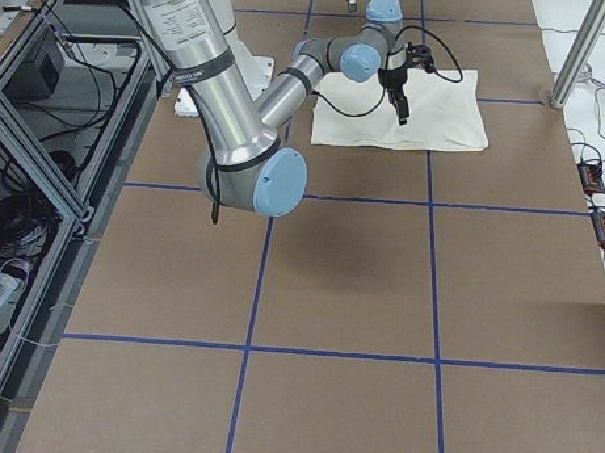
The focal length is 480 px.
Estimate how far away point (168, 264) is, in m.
1.13
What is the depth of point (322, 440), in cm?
91.6
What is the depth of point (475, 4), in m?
1.75
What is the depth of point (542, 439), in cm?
91.8
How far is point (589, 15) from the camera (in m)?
1.20
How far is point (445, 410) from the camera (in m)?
0.95
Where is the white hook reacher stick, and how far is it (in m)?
(588, 74), 1.674 m
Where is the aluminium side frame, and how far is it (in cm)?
(26, 163), 177.8 cm
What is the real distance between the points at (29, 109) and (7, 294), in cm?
106.2
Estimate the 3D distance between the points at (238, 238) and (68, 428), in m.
0.51
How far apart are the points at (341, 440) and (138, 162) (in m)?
0.88
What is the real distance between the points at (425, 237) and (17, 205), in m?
1.81
